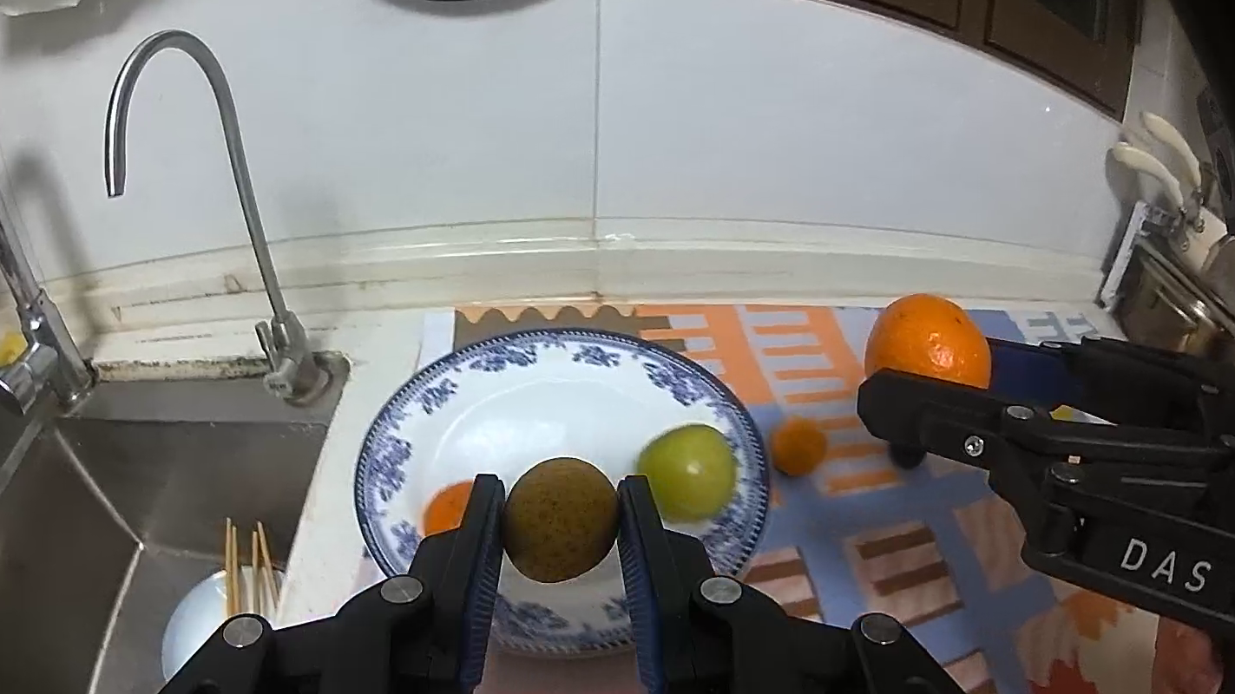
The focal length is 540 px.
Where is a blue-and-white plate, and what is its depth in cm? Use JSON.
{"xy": [510, 402], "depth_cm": 32.0}
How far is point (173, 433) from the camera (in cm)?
33.3
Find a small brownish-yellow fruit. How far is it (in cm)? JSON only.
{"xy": [558, 515], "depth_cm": 10.6}
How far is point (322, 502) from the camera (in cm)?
26.4
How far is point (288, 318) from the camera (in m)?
0.324
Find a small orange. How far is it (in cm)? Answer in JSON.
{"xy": [924, 335], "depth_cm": 12.1}
